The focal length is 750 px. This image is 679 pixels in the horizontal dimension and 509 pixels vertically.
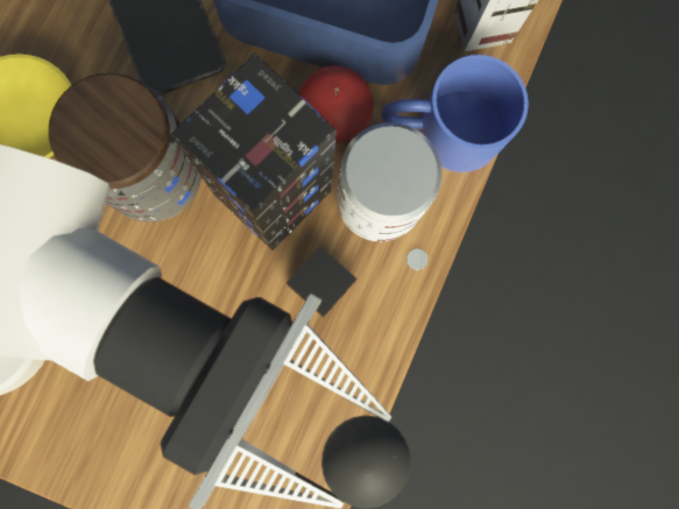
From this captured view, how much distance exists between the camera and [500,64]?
579 mm

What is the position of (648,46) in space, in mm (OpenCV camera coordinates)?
(573, -387, 1361)

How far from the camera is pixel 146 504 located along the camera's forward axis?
61.1 centimetres

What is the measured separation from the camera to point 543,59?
53.22 inches

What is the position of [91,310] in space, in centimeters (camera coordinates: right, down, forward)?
(-10.9, 2.5, 33.6)

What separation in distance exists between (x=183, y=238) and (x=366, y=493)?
35.1cm

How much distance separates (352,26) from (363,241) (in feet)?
0.631

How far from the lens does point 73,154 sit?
50.3 cm

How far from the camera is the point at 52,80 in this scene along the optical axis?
0.637m

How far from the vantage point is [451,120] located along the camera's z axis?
25.63 inches

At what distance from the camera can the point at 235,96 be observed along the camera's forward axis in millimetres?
454

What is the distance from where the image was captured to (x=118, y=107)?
50.7 cm

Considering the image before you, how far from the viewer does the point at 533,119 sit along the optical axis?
4.390 feet

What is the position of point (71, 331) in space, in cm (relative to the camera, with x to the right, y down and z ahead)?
(-11.8, 3.4, 33.7)
